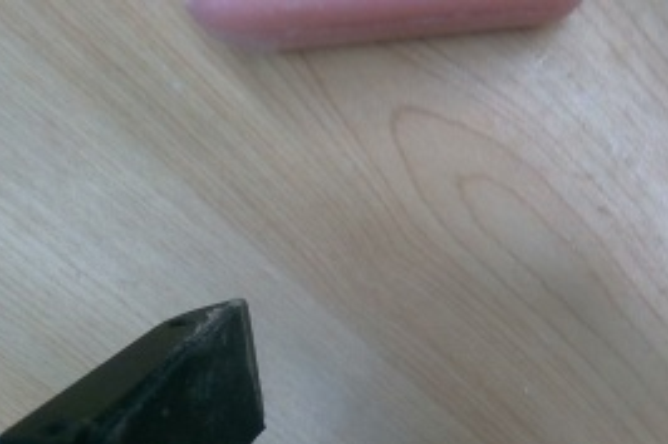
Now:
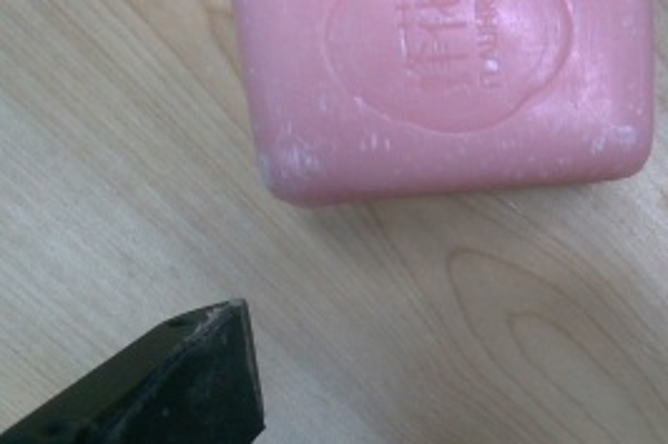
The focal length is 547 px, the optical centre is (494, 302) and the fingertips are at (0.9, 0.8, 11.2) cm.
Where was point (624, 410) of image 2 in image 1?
[581, 277]
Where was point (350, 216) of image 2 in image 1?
[288, 75]
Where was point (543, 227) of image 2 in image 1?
[489, 82]
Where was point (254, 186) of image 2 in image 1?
[183, 40]
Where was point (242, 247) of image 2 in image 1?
[174, 108]
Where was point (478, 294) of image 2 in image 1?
[425, 155]
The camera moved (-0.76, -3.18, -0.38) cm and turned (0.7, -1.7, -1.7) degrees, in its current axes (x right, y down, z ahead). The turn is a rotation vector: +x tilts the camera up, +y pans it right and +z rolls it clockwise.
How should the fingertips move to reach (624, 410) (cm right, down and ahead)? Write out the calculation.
In image 1: (581, 277)
Lens distortion: small
With the camera's turn undone = (581, 277) rotated by (-0.7, 1.7, 1.7) degrees = (598, 286)
Parallax in y = 286 − 410 = -124 px
Pixels from centre = 286 − 302 = -16 px
Depth = (focal length × move down − pixels from centre × move ahead) ÷ parallax = (547 × (-3.18) − (-16) × (-0.38)) ÷ (-124) = (-1739.46 − 6.08) ÷ (-124) = -1745.54 ÷ (-124) = 14.1 cm
Right of the camera = (x − centre x) × depth ÷ focal length = (624 − 494) × 14.1 ÷ 547 = 3.4 cm
Down from the camera = (y − centre y) × depth ÷ focal length = (410 − 302) × 14.1 ÷ 547 = 2.8 cm
Offset = (right, down, depth) − fingertips = (3.4, 2.8, 14.1) − (0.9, 0.8, 11.2) = (2.5, 2.0, 2.9) cm
Between the fingers? no
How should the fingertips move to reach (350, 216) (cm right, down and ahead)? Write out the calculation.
In image 1: (288, 75)
Lens distortion: small
With the camera's turn undone = (288, 75) rotated by (-0.7, 1.7, 1.7) degrees = (314, 79)
Parallax in y = 79 − 216 = -137 px
Pixels from centre = 79 − 302 = -223 px
Depth = (focal length × move down − pixels from centre × move ahead) ÷ parallax = (547 × (-3.18) − (-223) × (-0.38)) ÷ (-137) = (-1739.46 − 84.74) ÷ (-137) = -1824.2 ÷ (-137) = 13.3 cm
Right of the camera = (x − centre x) × depth ÷ focal length = (350 − 494) × 13.3 ÷ 547 = -3.5 cm
Down from the camera = (y − centre y) × depth ÷ focal length = (216 − 302) × 13.3 ÷ 547 = -2.1 cm
Offset = (right, down, depth) − fingertips = (-3.5, -2.1, 13.3) − (0.9, 0.8, 11.2) = (-4.4, -2.9, 2.1) cm
Between the fingers? no
